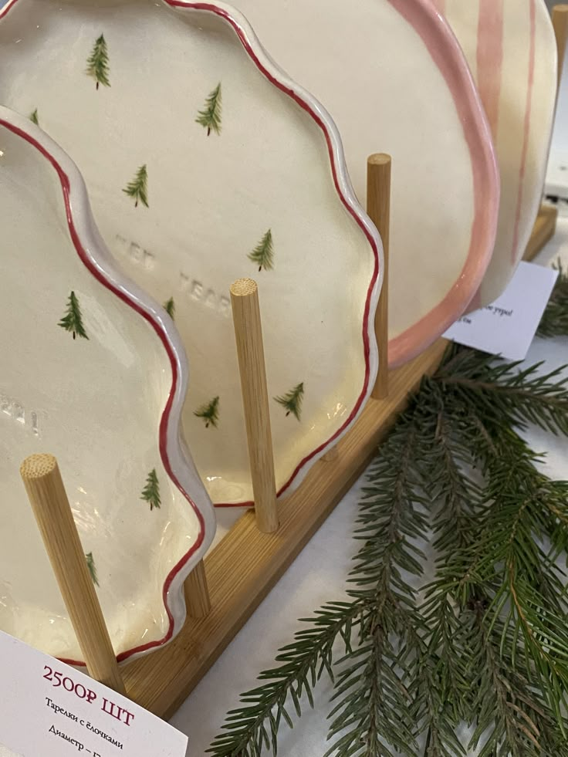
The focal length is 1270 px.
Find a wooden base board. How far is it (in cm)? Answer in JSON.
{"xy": [267, 552], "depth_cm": 49.8}
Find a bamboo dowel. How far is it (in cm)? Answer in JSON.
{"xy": [254, 399], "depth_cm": 45.0}
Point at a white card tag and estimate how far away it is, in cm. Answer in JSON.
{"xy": [508, 315], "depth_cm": 61.0}
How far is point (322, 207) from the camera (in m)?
0.44
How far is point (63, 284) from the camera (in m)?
0.39
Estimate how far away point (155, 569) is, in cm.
41.9
